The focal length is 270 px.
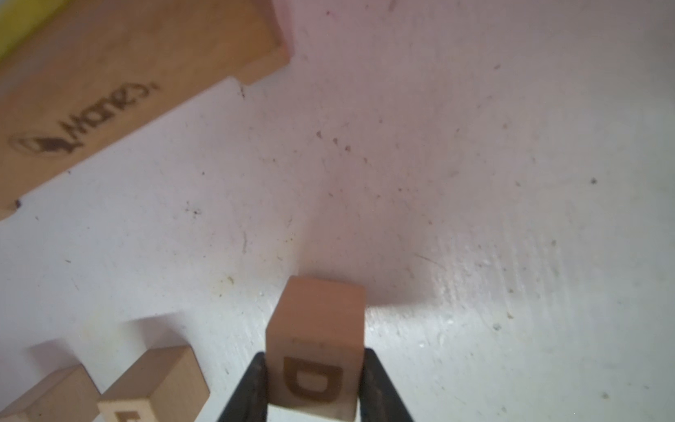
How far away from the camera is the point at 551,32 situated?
84mm

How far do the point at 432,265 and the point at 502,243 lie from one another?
2.4 cm

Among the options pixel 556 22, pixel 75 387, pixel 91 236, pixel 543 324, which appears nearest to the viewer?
pixel 556 22

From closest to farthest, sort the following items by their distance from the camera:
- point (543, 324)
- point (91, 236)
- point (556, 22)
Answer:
point (556, 22), point (543, 324), point (91, 236)

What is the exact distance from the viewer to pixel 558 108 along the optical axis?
89 millimetres

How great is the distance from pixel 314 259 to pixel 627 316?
0.111 metres

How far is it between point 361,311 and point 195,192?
0.269 feet

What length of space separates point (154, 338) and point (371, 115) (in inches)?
5.95

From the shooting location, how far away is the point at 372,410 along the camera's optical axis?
76mm

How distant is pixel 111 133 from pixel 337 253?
0.265 ft

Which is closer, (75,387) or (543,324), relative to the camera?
(543,324)

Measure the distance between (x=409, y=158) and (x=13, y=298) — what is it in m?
0.233

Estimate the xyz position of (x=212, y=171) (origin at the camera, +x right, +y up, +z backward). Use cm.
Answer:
(-5.2, 1.6, -11.1)

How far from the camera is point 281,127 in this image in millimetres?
102

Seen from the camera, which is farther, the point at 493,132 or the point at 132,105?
the point at 493,132

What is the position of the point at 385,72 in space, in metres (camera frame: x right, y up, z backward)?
(0.016, 0.043, -0.093)

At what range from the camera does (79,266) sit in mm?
134

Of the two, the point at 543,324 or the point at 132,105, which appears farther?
the point at 543,324

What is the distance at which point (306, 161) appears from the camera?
104 mm

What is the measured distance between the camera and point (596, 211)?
0.095m

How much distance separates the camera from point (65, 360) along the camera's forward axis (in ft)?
0.512

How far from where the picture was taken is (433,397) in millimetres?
123

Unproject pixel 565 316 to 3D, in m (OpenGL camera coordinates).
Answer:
(0.082, -0.035, -0.105)
